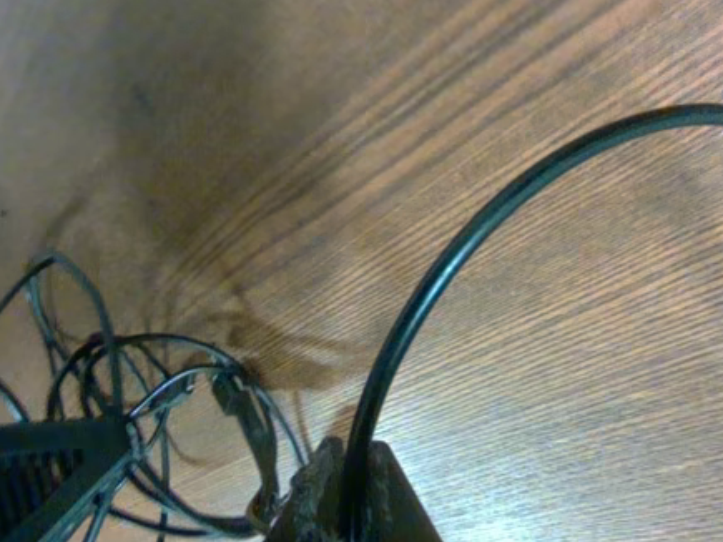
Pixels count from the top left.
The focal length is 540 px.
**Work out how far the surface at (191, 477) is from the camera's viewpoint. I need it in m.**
It's 0.322 metres away.

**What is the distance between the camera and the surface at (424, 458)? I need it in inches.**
9.2 inches from the camera.

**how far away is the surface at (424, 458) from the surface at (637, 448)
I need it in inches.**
My estimate is 3.3 inches.

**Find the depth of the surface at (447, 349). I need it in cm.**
The surface at (447, 349) sits about 21.2 centimetres away.

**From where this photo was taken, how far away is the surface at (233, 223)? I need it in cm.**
Somewhere near 24.5 centimetres.

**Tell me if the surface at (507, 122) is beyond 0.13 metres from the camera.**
Yes

